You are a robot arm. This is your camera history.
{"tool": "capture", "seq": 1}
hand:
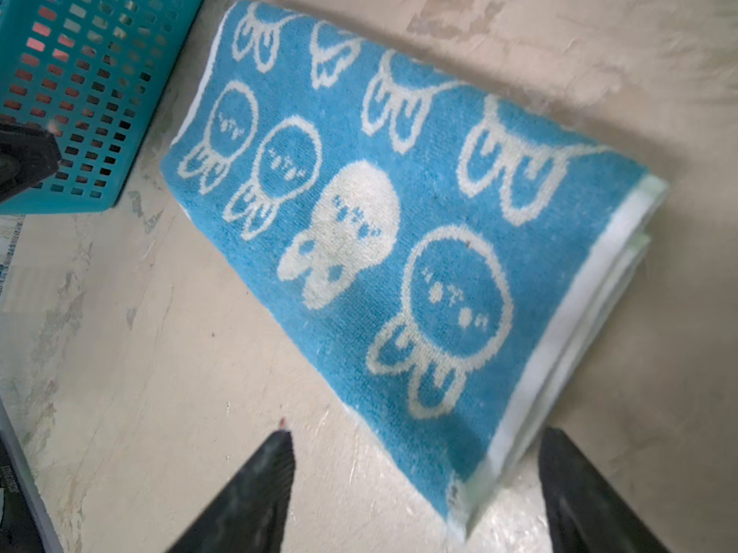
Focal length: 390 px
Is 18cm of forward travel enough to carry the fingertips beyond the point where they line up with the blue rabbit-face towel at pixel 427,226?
yes

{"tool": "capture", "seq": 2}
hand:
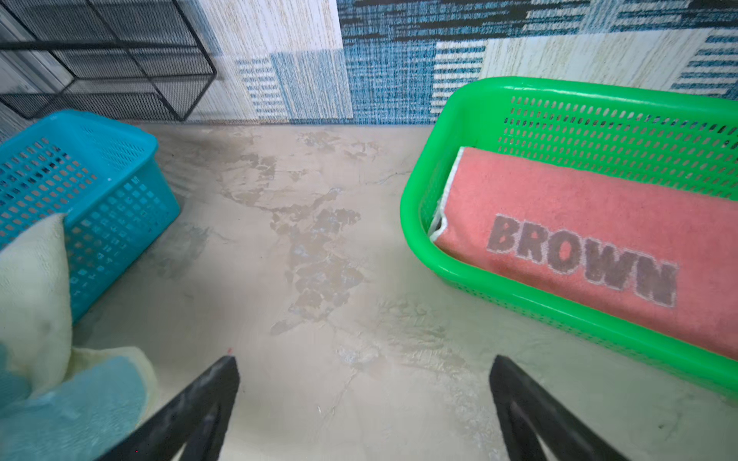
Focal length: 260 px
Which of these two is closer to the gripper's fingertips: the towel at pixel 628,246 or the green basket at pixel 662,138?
the towel

